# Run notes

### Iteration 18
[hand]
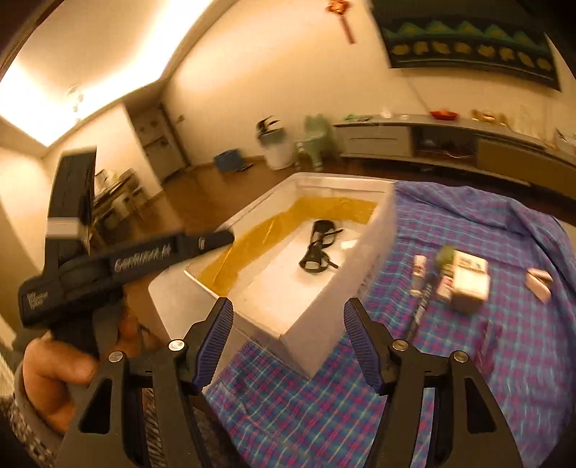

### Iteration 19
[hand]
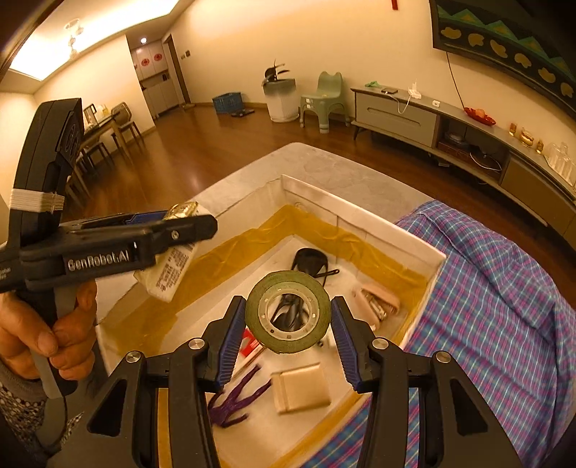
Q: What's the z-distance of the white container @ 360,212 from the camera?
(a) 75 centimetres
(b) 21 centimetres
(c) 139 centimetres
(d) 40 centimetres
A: b
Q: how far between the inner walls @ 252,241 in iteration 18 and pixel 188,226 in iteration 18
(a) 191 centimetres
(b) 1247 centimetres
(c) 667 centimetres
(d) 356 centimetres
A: a
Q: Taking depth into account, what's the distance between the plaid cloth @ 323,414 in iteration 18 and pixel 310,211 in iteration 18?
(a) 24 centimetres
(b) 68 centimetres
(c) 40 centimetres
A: c
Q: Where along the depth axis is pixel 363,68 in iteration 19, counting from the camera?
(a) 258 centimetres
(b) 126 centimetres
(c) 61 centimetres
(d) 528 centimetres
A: b
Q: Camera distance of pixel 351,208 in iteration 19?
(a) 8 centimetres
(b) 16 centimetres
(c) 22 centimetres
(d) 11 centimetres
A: c
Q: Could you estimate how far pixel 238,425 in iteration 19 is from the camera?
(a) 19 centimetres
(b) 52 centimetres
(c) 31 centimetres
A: a
